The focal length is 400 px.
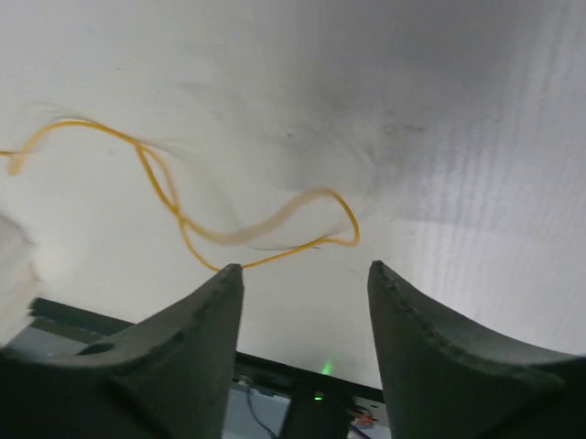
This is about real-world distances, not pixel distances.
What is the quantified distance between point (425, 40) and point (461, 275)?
0.12 meters

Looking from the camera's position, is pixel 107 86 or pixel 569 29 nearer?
pixel 569 29

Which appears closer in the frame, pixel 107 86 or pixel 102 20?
pixel 102 20

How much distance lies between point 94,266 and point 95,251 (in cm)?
2.7

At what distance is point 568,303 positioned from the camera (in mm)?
175

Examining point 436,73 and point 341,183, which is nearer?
point 436,73

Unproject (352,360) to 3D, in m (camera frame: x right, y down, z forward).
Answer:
(0.046, 0.110, 0.305)

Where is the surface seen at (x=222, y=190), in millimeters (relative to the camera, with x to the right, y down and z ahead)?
(-36, -15, 197)

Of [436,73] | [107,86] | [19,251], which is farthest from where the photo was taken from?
[19,251]

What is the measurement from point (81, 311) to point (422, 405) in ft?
1.47

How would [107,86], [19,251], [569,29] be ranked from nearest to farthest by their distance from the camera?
[569,29]
[107,86]
[19,251]

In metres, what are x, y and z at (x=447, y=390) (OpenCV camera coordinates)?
(0.026, 0.029, 0.066)

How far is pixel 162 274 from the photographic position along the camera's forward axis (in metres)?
0.29

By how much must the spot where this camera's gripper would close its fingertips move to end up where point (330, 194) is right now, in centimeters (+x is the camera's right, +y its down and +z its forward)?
(1.4, -2.8, 2.4)

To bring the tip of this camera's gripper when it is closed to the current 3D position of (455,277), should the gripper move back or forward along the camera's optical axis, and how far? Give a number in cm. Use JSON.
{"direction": "forward", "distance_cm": 3.7}

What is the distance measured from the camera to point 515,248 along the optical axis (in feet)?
0.53

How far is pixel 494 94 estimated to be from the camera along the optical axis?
0.12 m

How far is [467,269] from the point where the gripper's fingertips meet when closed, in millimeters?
84

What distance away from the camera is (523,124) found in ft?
0.40

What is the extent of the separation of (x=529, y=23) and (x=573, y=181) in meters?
0.06

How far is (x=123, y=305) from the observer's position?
1.226 feet

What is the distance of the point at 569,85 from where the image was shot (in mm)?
108

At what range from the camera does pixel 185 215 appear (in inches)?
8.82

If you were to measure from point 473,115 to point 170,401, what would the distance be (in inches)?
4.61

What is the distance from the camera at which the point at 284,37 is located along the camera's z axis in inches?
4.98

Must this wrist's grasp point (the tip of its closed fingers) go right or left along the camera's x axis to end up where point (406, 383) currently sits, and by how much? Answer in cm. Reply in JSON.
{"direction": "right", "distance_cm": 2.4}

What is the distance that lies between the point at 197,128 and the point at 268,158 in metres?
0.03
